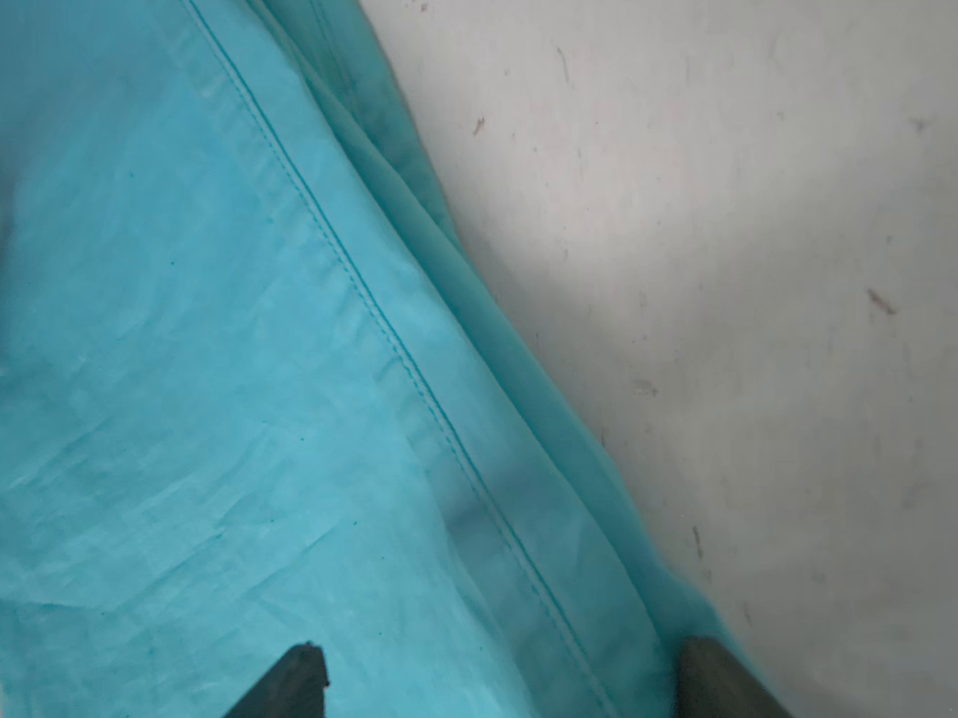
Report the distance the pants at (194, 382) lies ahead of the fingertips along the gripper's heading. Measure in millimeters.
76 millimeters
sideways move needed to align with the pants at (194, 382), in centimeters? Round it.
left 9 centimeters
